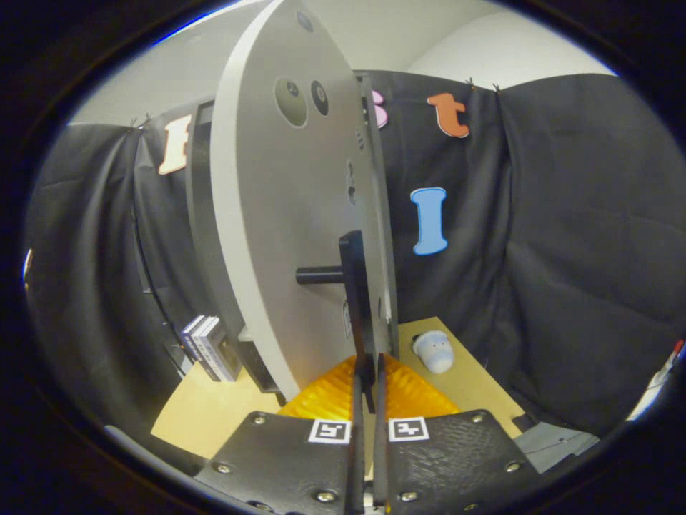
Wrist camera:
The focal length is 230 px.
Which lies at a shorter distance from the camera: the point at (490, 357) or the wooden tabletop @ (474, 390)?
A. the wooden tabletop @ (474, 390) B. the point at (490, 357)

A

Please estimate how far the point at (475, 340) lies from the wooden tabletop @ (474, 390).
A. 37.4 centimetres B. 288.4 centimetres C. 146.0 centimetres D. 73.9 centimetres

D

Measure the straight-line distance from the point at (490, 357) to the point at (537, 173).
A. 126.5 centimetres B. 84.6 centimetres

A

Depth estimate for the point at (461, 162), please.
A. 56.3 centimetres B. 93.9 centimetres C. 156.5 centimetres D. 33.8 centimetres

B

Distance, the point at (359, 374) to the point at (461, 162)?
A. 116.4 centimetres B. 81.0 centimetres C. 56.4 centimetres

A

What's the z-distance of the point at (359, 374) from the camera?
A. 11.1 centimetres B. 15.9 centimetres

A

